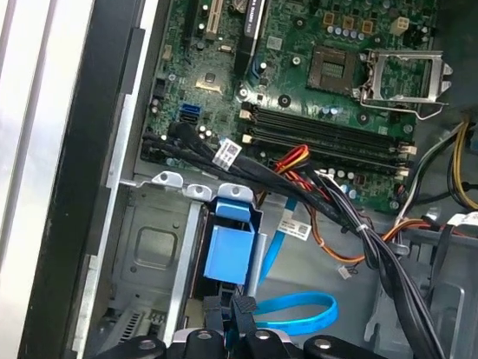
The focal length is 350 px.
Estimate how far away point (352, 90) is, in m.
0.314
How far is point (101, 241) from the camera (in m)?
0.159
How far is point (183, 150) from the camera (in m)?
0.258
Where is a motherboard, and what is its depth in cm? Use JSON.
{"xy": [265, 67], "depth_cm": 31.5}
